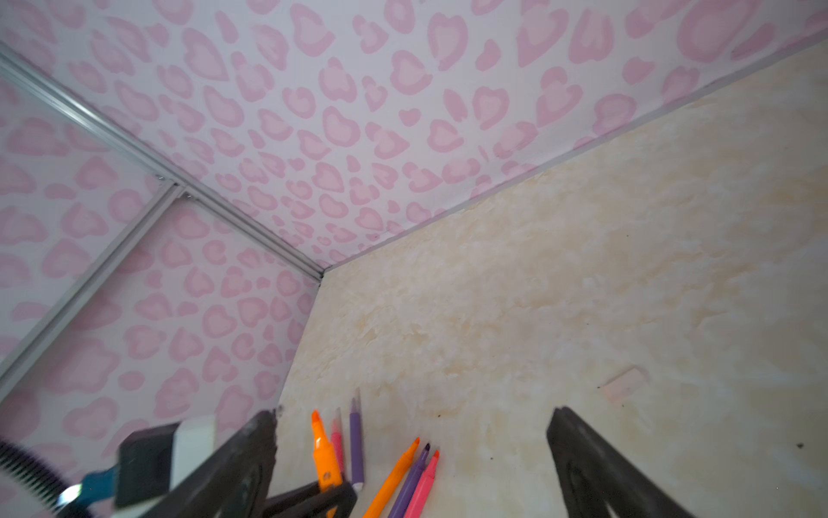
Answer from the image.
Please indicate whether the pink pen at (427, 481) is to the right or left of the gripper jaws in the image.
A. right
B. left
A
Straight-line check: does the purple pen at (358, 472) lie more than 7 inches from the fingertips?
A. Yes
B. No
A
Which vertical direction in the image should the gripper move in to line up with the pink pen at (427, 481)?
A. down
B. up
A
